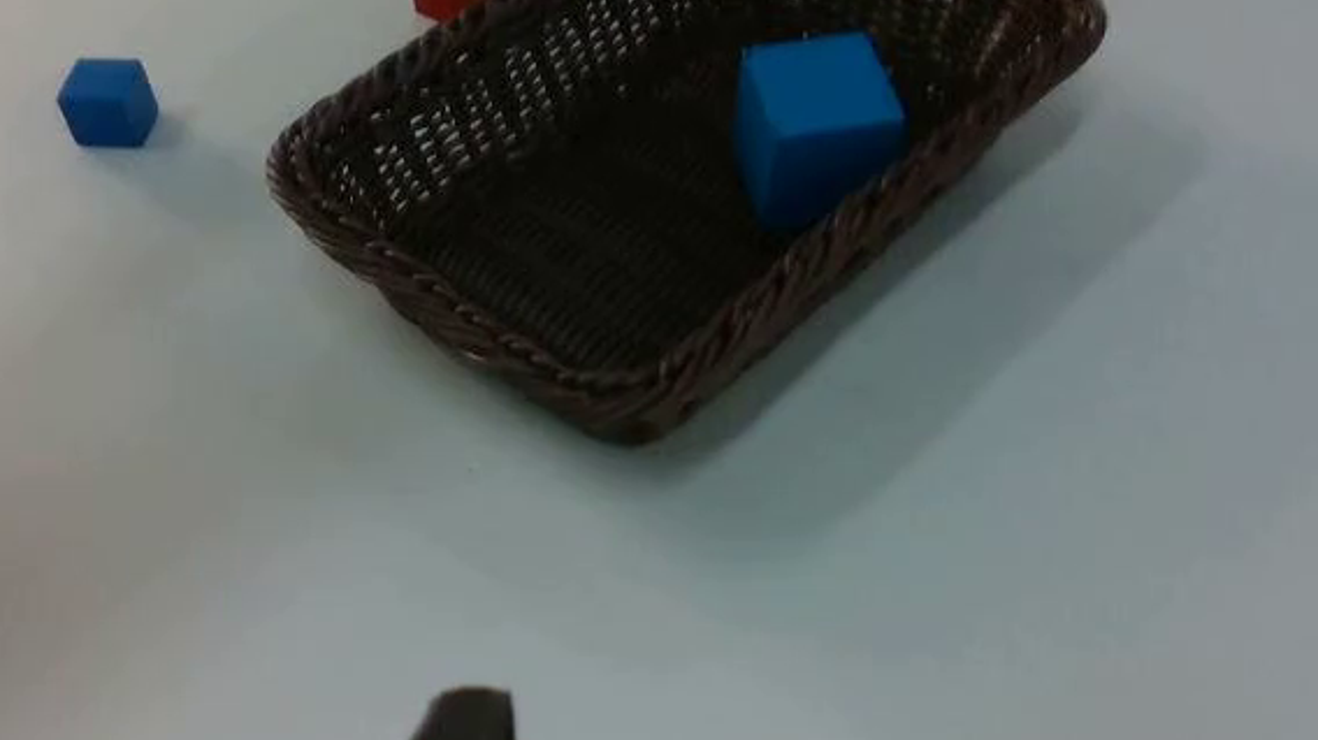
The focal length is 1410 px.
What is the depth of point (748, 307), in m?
0.459
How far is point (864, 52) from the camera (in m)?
0.537
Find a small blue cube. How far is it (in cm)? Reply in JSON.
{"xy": [820, 119], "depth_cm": 51.4}
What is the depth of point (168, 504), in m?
0.494
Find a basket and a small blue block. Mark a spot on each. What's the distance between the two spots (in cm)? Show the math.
Basket: at (525, 177), depth ≈ 58.5 cm
Small blue block: at (107, 105), depth ≈ 61.1 cm
Difference across the image ≈ 18.3 cm
Depth difference = 61.1 - 58.5 = 2.6 cm
Distance = √(difference across the image² + depth difference²) = √(18.3² + 2.6²) = 18.5 cm
